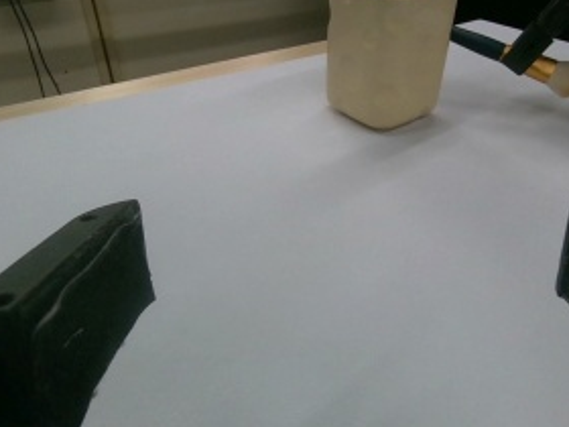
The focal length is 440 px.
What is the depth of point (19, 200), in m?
0.284
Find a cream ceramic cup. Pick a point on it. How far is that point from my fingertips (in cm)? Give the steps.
Where the fingertips would meet: at (347, 216), depth ≈ 11.4 cm
Cream ceramic cup: at (389, 29), depth ≈ 32.1 cm
Forward = object depth - fingertip depth = 32.1 - 11.4 = 20.7 cm
Right of the fingertips ≈ 4.8 cm
Down from the fingertips ≈ -12.3 cm
Total distance = √(forward² + right² + down²) = √(20.7² + 4.8² + (-12.3)²) = 24.6 cm
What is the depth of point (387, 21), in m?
0.318
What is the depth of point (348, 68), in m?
0.359
